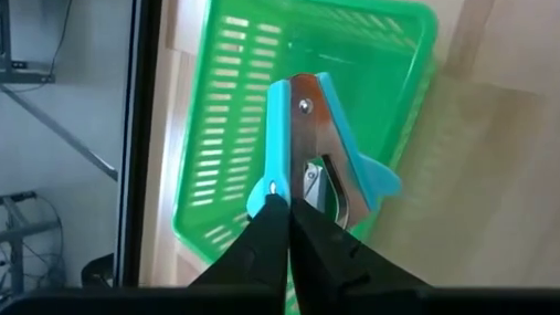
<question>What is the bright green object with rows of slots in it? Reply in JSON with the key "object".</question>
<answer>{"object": "plastic basket"}</answer>
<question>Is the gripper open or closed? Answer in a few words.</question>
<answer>closed, or nearly so</answer>
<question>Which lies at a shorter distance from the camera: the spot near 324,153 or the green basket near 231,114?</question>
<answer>The spot near 324,153</answer>
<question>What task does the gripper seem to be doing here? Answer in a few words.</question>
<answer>moving a handheld tool over a container</answer>
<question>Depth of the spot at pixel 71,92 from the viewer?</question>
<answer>Roughly 168.9 cm</answer>
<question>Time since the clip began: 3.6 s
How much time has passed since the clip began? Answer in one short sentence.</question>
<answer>3.6 seconds have passed since the clip began.</answer>
